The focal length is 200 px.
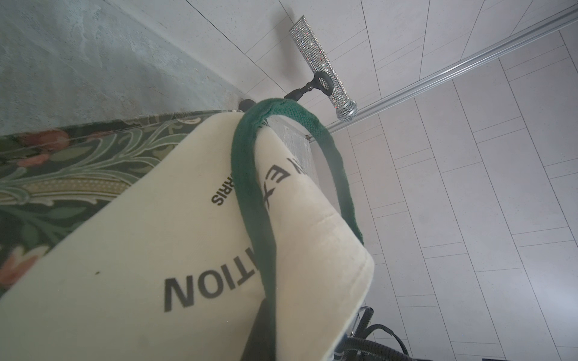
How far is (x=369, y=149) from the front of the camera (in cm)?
85.9

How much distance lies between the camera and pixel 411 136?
30.65 inches

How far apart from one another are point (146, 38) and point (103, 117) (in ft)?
0.58

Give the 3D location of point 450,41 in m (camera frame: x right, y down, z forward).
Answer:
(0.481, -0.391, 0.575)

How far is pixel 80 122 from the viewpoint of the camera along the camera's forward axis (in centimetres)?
22.9

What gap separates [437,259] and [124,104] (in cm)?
99.0

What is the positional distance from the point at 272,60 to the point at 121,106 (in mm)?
347

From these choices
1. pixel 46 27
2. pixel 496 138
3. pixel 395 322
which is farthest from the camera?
pixel 395 322

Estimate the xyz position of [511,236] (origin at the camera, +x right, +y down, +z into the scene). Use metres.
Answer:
(0.737, 0.143, 0.646)

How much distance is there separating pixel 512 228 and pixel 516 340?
333mm

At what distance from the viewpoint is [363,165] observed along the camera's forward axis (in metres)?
0.87

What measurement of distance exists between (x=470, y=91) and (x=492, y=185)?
30.3cm

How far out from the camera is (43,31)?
0.22 metres

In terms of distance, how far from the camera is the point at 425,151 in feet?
2.48

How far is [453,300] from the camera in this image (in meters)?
0.72

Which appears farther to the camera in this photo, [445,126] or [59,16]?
[445,126]

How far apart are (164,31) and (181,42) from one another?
33mm

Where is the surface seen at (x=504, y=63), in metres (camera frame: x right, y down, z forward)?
(0.704, -0.370, 0.637)

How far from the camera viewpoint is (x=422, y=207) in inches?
30.25

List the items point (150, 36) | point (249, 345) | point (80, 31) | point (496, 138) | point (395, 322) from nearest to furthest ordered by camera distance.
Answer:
point (249, 345), point (80, 31), point (150, 36), point (496, 138), point (395, 322)

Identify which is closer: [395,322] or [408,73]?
[408,73]

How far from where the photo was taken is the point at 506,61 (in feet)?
2.08

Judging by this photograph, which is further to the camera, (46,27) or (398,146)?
(398,146)
